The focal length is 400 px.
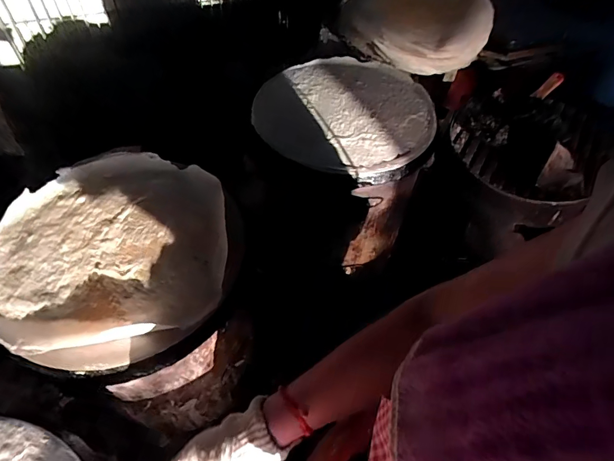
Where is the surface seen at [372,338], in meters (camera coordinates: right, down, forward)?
(0.071, 0.116, 0.436)

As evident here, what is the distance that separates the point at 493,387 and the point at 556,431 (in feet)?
0.111

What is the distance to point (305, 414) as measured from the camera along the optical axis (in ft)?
1.326

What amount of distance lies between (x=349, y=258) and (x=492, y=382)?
0.834 metres

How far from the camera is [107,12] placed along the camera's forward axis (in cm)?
168.6

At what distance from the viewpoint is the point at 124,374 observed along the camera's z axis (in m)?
0.538

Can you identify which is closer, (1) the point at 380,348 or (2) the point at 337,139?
(1) the point at 380,348

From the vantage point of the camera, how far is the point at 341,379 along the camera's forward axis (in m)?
0.426

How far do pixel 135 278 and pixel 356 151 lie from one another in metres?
0.478

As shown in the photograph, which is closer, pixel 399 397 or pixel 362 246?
pixel 399 397

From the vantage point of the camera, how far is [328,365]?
1.444 ft

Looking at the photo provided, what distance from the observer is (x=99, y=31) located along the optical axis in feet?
5.568

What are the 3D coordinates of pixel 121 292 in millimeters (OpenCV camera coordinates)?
(-270, 90, 587)

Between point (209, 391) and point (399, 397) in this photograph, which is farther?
point (209, 391)

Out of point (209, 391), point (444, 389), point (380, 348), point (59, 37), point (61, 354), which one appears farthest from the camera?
point (59, 37)

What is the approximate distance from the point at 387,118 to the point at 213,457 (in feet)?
2.452

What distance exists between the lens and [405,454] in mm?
247

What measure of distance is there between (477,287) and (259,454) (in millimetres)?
268

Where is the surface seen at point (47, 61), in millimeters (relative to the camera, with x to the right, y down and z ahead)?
(-1115, -725, 1729)

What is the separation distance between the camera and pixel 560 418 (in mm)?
181

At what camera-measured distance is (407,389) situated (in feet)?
0.873

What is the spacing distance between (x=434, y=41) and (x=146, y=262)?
3.718ft

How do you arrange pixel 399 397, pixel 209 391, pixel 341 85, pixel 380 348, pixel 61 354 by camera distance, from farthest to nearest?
pixel 341 85
pixel 209 391
pixel 61 354
pixel 380 348
pixel 399 397
